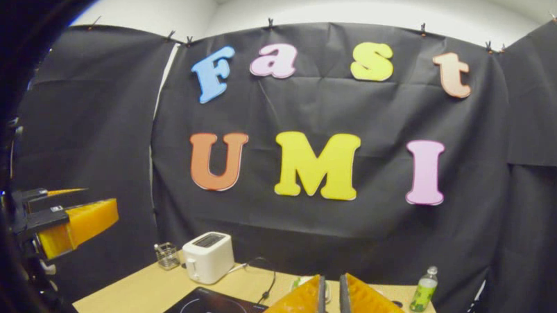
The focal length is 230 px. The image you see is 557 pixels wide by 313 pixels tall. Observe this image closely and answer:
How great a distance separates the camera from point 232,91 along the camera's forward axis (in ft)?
3.62

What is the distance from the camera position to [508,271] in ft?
1.34

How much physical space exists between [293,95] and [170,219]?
35.96 inches

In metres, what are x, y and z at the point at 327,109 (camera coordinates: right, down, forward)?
(0.212, -0.248, 0.975)

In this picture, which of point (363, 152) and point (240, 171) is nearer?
point (363, 152)

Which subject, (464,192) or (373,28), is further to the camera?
(373,28)

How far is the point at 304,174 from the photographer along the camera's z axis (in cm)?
96.7

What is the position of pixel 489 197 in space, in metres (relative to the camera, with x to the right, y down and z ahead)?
(0.913, 0.162, 0.639)

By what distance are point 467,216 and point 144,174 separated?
1.54 meters

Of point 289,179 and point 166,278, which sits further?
point 289,179

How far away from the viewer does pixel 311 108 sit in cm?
100.2

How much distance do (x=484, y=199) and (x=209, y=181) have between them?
128.1cm

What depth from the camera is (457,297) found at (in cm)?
60.6

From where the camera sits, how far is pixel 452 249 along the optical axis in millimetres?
677

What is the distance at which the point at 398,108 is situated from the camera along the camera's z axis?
2.833 feet

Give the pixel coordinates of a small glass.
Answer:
(167, 255)

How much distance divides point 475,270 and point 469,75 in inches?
44.23

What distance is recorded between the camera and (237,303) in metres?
0.52
